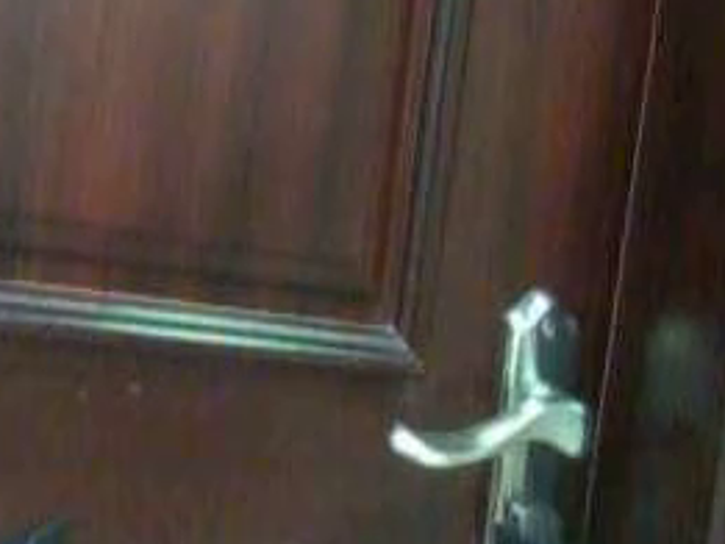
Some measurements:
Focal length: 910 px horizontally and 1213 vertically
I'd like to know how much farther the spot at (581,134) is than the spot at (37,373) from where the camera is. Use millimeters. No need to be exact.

88 millimeters

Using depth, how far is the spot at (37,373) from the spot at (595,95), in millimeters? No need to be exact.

336 millimeters

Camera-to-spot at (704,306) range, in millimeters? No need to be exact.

499 millimeters

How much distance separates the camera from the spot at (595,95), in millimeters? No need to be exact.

541 millimeters

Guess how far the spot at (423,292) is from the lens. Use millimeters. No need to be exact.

521 millimeters

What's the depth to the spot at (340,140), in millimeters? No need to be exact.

495 millimeters

